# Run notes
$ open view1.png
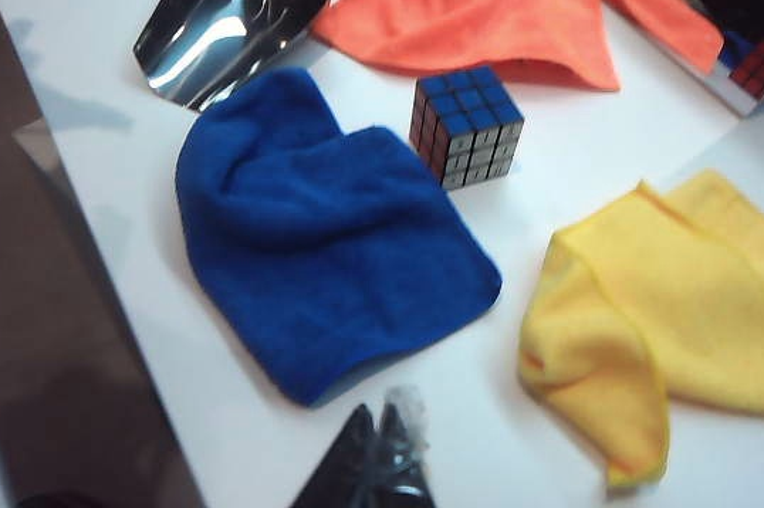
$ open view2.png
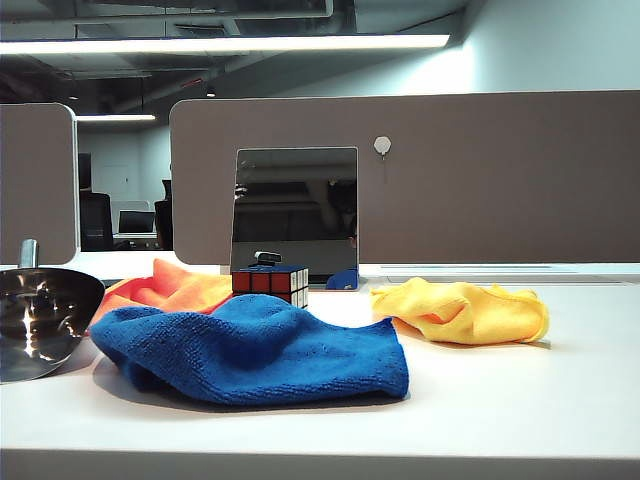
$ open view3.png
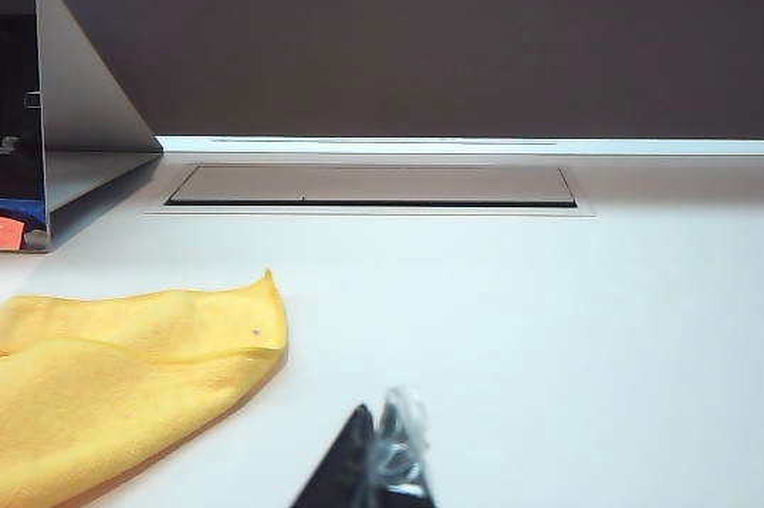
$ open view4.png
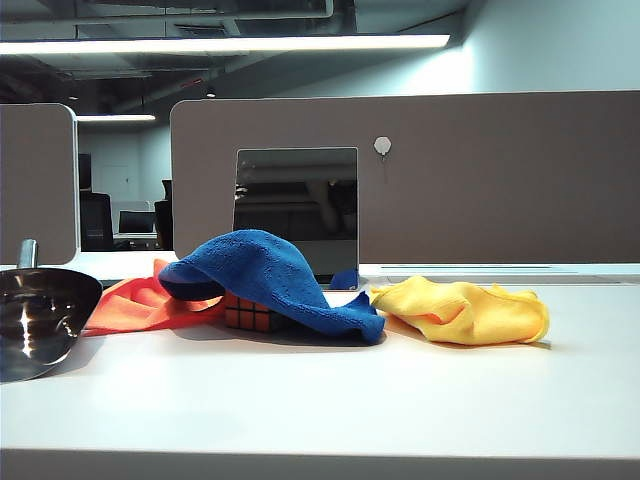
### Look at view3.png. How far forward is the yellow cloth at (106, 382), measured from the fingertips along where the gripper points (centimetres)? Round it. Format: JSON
{"estimate_cm": 16}

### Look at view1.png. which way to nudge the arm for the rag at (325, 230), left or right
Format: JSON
{"estimate": "left"}

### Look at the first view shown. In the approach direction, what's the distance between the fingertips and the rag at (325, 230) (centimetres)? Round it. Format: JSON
{"estimate_cm": 25}

